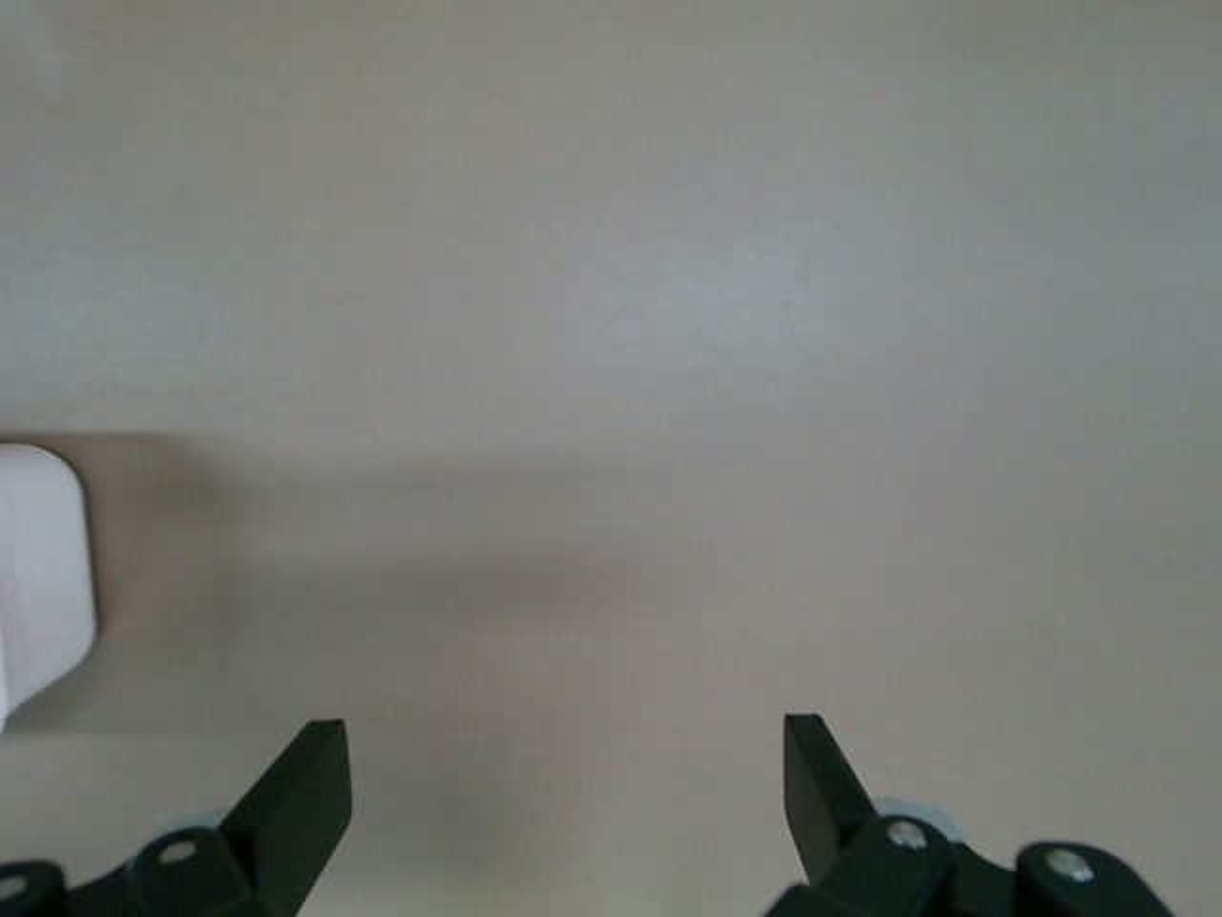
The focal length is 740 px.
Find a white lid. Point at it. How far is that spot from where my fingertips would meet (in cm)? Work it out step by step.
Where the fingertips would meet: at (567, 730), depth ≈ 16.4 cm
White lid: at (44, 539), depth ≈ 53.2 cm
Ahead = object depth − fingertip depth = 53.2 − 16.4 = 36.8 cm
Right of the fingertips ≈ -40.4 cm
Down from the fingertips ≈ -0.3 cm
Total distance = √(ahead² + right² + down²) = √(36.8² + (-40.4)² + (-0.3)²) = 54.6 cm
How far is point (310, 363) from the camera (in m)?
0.594
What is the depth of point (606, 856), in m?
0.652
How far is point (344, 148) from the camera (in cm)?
57.2
